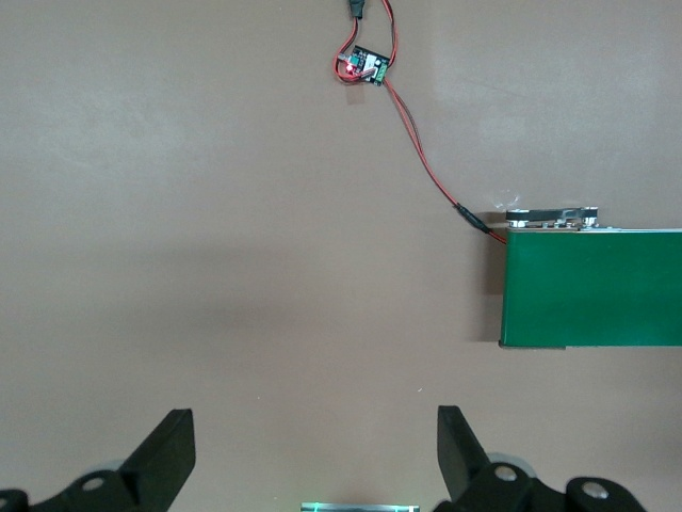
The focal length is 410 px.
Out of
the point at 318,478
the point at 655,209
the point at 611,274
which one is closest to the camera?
the point at 611,274

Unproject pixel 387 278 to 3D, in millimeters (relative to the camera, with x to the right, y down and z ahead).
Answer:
(62, 26, 594)

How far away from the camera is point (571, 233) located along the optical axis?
1.635 feet

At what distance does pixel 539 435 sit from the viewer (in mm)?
633

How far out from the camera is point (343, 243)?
0.586m

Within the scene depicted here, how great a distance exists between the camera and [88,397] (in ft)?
2.162

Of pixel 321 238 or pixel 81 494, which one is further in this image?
pixel 321 238

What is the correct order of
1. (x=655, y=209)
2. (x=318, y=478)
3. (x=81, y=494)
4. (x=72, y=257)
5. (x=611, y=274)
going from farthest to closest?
(x=318, y=478)
(x=72, y=257)
(x=655, y=209)
(x=611, y=274)
(x=81, y=494)

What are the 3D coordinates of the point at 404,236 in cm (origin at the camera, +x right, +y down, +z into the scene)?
(8.4, -3.4, 58.0)

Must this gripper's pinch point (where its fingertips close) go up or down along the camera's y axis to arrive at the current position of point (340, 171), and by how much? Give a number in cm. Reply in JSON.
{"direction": "up", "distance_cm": 18.4}

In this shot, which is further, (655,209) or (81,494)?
(655,209)

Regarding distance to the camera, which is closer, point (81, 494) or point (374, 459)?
point (81, 494)

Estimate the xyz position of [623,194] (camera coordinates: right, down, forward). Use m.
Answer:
(0.377, -0.089, 0.552)

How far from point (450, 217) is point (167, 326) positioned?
0.448 metres

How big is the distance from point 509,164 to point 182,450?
1.749 feet

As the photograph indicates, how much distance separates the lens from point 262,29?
0.531m

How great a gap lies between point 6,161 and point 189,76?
0.966 ft

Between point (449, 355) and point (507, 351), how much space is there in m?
0.086

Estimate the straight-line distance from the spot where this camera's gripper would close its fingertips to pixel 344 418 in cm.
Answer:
51.4

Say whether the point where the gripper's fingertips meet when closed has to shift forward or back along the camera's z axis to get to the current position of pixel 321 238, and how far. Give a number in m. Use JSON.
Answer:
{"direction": "forward", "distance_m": 0.422}

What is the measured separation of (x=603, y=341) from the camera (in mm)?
521

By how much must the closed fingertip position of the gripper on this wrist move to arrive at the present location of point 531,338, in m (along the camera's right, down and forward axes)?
(0.250, 0.038, 0.364)

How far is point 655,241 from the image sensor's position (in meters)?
0.495

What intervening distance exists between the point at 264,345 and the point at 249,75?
38.1cm

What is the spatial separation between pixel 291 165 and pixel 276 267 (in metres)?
0.145

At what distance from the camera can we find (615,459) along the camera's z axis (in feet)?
2.083

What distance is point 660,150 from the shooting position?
0.538 metres
